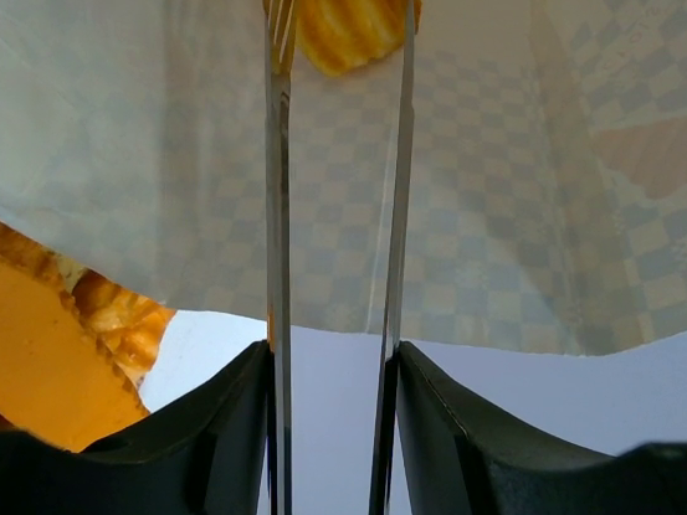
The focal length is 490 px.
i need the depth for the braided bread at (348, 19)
232 millimetres
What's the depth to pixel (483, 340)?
169 millimetres
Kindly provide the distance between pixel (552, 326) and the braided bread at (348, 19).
167 millimetres
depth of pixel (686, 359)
449 millimetres
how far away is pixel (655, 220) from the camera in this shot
172 millimetres
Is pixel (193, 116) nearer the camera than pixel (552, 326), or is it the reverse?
Pixel (552, 326)
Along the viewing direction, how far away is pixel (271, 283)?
192 millimetres
